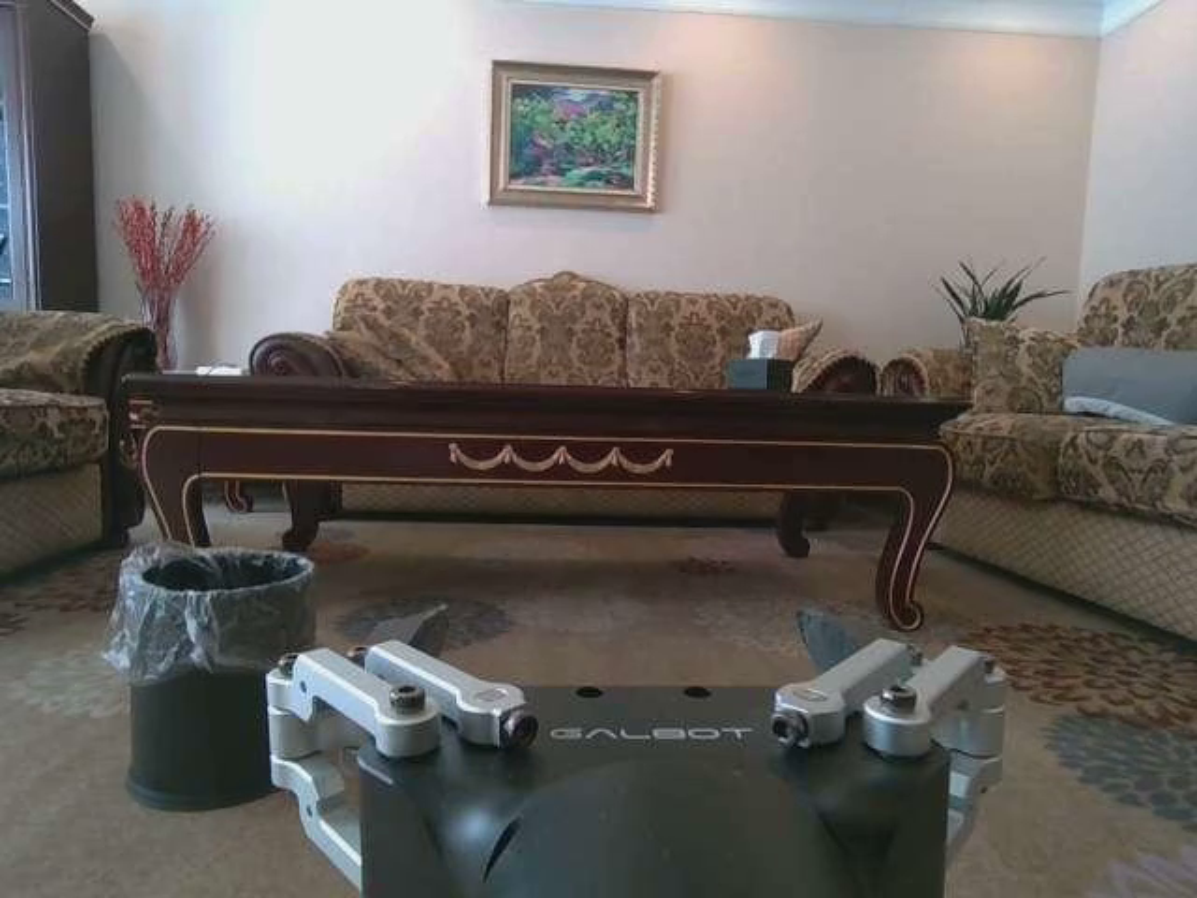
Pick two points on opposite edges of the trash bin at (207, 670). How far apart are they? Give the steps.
Physical size: about 32.3 cm
Edges: (200, 809), (214, 551)
Size in pixels = sqrt((214 - 200)^2 + (809 - 551)^2) = 258 px
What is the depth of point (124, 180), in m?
3.281
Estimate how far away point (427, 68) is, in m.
3.329
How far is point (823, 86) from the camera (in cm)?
345.7
